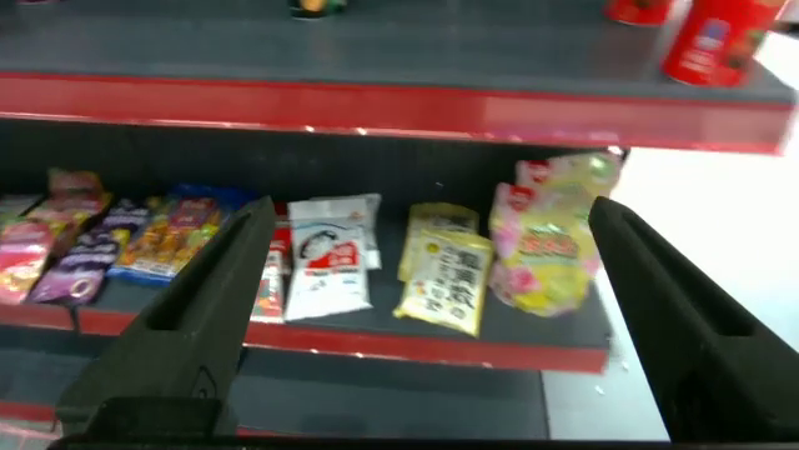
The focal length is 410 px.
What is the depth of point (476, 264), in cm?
71.7
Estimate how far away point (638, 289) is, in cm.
10.2
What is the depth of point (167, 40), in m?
0.420
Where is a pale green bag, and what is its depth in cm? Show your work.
Pixel: (551, 251)
Edges: (529, 312), (562, 156)
Size in pixels = √((562 - 529)² + (312 - 156)²) = 159 px
Actual size ≈ 25.4 cm
Depth = focal length · actual size / size in pixels = 410 · 25.4 / 159 = 65.5 cm
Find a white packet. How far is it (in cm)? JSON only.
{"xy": [331, 256], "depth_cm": 71.0}
